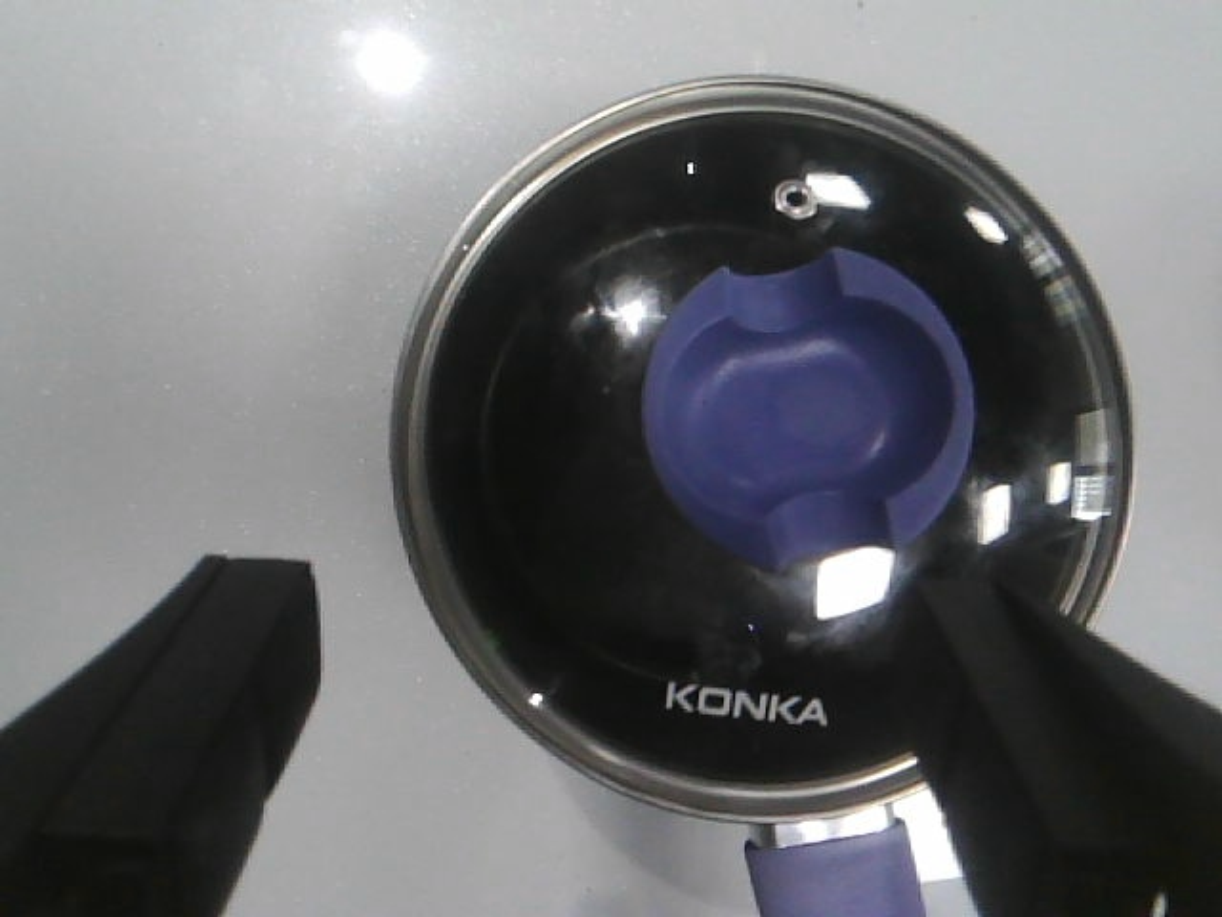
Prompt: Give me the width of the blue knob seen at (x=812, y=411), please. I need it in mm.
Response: 60 millimetres

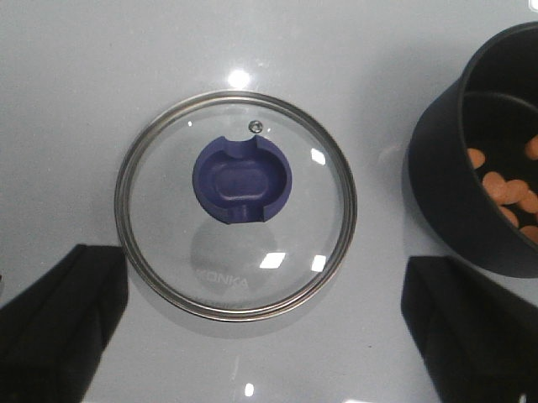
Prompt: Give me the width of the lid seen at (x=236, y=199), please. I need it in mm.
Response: 174 millimetres

